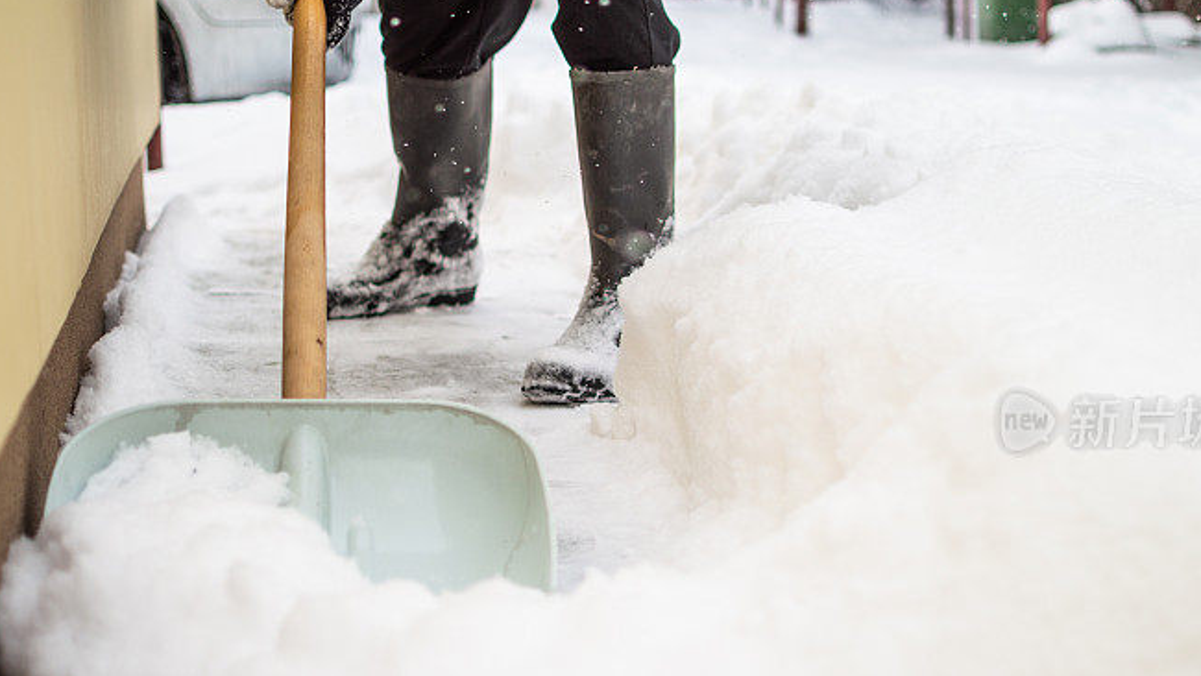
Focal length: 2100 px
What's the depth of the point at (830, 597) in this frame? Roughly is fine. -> Around 156 cm.
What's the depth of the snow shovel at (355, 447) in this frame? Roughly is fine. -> Around 189 cm.
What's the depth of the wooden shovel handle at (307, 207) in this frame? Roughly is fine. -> Around 212 cm.
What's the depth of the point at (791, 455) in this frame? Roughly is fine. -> Around 185 cm.
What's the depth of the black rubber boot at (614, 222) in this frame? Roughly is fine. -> Around 253 cm.
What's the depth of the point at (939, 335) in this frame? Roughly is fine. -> Around 173 cm.
